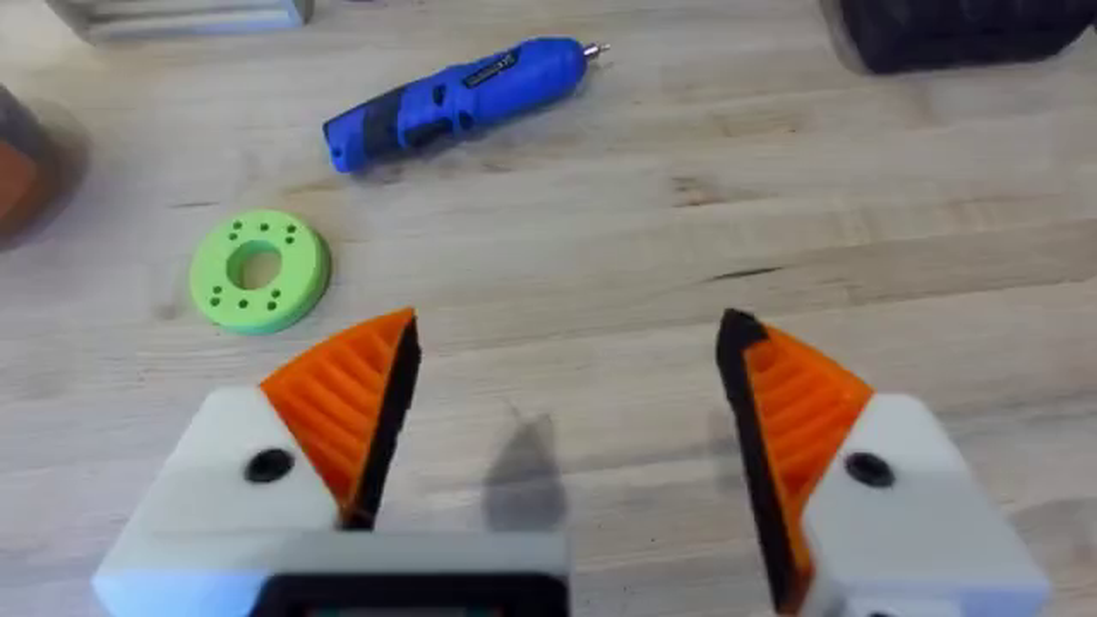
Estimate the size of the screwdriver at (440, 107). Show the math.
Physical size ≈ 22.1 cm
Opposite edges: (328, 146), (599, 54)
Apparent size = √((599 - 328)² + (146 - 54)²) = 286 px
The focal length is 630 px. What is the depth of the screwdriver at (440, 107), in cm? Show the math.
Depth = focal length · physical size / apparent size = 630 · 22.1 / 286 = 48.7 cm
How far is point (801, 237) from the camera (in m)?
0.458
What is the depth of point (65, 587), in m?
0.371
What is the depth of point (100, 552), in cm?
37.7
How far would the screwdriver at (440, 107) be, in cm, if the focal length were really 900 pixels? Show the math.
Depth = focal length · physical size / apparent size = 900 · 22.1 / 286 = 69.5 cm
